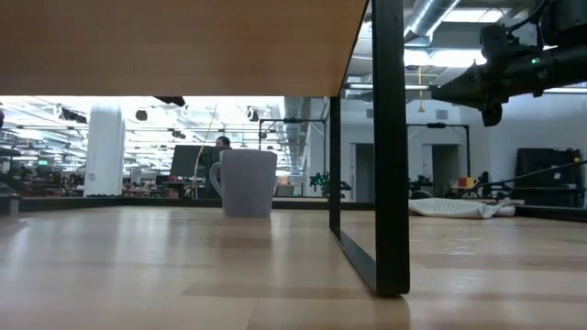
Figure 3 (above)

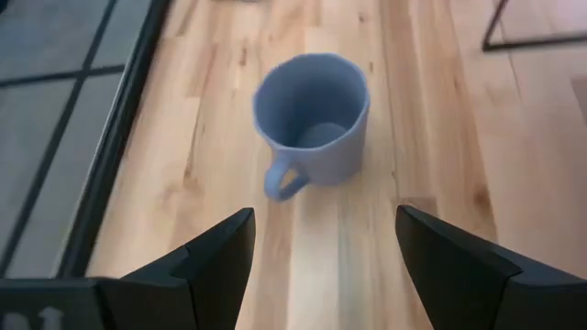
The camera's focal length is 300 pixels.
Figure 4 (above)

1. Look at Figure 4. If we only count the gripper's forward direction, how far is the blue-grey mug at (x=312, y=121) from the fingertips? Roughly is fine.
The blue-grey mug at (x=312, y=121) lies ahead of the gripper tips, along the gripper axis, by 201mm.
